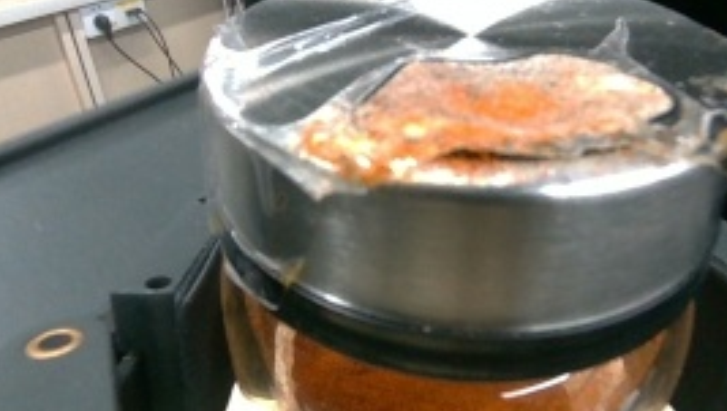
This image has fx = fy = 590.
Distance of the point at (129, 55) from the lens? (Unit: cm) 159.7
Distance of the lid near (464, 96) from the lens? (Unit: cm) 6.8
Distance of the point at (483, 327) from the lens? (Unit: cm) 6.2
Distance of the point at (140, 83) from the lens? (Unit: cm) 165.6
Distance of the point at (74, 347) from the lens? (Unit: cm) 7.2
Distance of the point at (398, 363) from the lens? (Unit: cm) 6.5
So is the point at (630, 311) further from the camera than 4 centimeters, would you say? Yes
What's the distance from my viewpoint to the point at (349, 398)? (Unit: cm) 7.1
